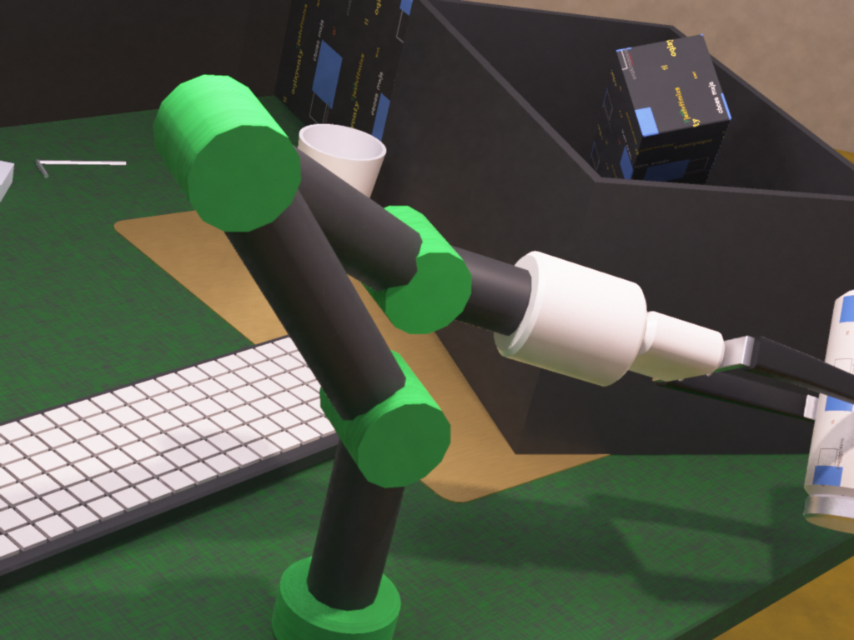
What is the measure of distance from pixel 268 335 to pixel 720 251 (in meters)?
0.355

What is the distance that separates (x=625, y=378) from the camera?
3.795 ft

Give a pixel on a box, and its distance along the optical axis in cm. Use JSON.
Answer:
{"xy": [661, 114], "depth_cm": 116.3}

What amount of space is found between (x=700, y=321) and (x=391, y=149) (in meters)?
0.373

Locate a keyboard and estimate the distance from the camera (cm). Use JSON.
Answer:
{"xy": [153, 453], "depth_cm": 102.5}

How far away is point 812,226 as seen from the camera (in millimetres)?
1142

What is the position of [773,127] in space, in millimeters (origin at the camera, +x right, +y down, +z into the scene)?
(285, -158, 1302)

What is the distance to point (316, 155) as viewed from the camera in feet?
4.351

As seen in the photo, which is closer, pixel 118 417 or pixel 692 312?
pixel 118 417

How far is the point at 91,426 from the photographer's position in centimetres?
104.0

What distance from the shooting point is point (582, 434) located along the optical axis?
3.839 feet

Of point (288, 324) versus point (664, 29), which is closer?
point (288, 324)

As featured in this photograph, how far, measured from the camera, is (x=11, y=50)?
1597mm

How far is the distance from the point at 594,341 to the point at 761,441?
0.356 meters

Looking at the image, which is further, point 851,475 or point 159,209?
point 159,209

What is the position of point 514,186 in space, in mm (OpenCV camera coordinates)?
(65, -99, 1172)

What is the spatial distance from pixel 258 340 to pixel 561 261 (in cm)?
35.5

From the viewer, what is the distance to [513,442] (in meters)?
1.162

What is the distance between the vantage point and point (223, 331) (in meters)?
1.227
